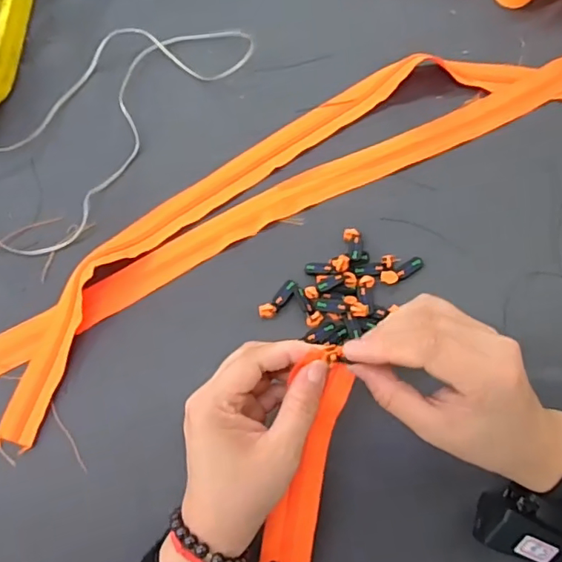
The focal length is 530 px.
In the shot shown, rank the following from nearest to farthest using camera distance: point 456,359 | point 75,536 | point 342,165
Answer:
point 456,359 → point 75,536 → point 342,165

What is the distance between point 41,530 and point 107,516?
0.048 m

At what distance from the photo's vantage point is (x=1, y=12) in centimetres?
54.7

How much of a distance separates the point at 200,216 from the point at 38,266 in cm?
14.6

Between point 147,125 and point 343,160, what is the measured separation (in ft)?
0.616

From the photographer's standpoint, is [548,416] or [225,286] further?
[225,286]

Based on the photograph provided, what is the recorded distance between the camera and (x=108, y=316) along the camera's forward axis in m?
0.439

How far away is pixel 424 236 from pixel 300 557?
0.273 m

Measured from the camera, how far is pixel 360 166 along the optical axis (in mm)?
474

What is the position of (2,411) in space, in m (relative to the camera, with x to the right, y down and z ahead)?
(-0.218, 0.104, 0.429)

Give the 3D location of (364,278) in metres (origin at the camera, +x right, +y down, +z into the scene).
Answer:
(0.070, -0.001, 0.437)

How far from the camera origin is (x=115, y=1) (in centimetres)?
58.7

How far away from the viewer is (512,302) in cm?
42.5

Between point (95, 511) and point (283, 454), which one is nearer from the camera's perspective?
point (283, 454)

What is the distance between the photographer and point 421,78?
0.495 m

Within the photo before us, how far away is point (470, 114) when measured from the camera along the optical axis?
490 millimetres

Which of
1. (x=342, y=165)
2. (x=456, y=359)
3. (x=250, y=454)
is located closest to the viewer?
(x=456, y=359)

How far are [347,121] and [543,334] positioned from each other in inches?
10.02

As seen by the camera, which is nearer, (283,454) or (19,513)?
(283,454)

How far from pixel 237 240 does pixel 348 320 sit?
122mm

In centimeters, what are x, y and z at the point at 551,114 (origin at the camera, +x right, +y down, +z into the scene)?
(24.8, -15.1, 48.1)

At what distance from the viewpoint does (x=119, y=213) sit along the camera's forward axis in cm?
49.2

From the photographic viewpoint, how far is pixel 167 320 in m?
0.437
